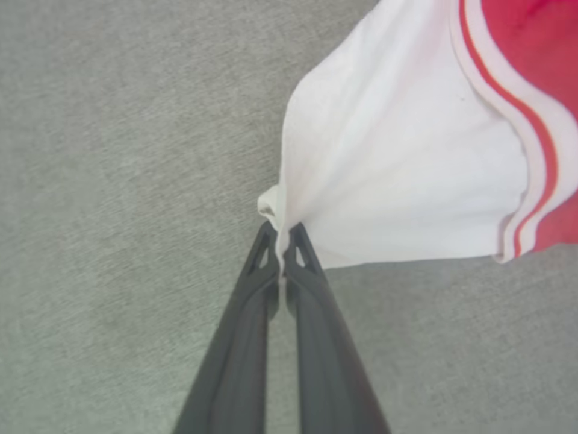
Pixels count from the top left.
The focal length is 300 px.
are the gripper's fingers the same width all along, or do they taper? they taper, getting narrower towards the tips.
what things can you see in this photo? there's a white and red piece of cloth that looks like clothing, a dark two-fingered gripper and a plain grey surface.
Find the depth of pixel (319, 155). Maybe 12.3 cm.
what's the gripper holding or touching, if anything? it's pinching the edge of a piece of white fabric.
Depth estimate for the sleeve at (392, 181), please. The depth is 12.7 cm.
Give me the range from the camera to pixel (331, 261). Pixel (331, 261) sits about 13.2 cm away.
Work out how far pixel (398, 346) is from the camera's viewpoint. Maybe 13.5 cm.
